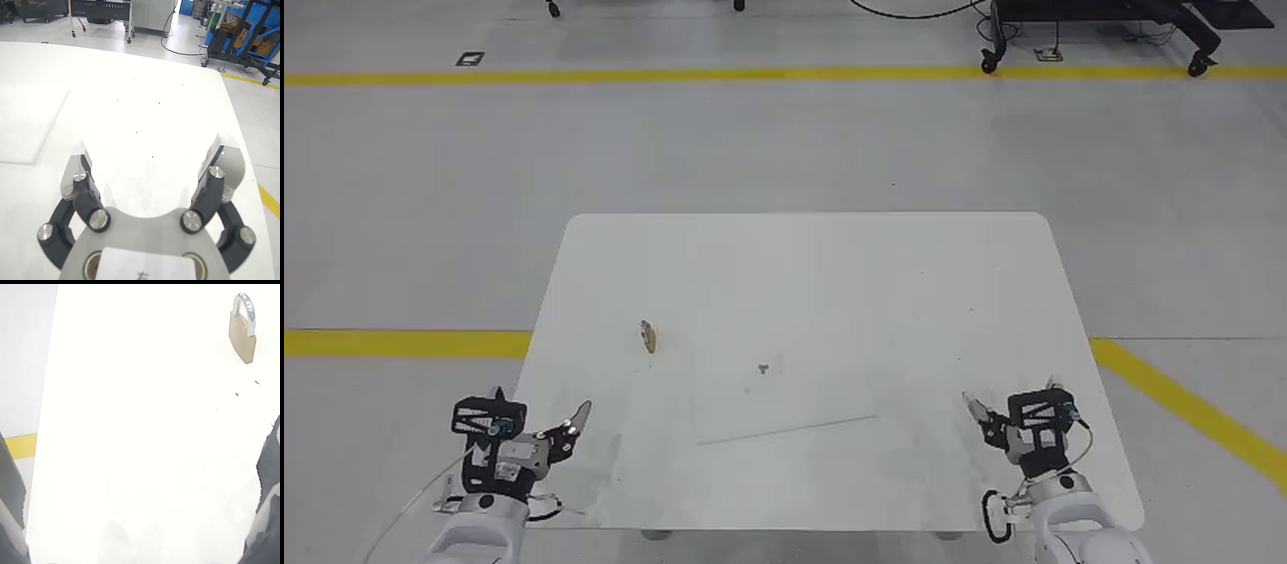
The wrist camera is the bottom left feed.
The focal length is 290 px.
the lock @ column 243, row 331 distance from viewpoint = 26.0 centimeters
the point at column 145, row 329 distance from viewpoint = 33.0 centimeters
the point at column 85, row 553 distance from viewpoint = 22.9 centimeters
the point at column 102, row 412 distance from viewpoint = 28.7 centimeters
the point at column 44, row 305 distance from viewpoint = 158.6 centimeters
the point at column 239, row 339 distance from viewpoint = 27.3 centimeters
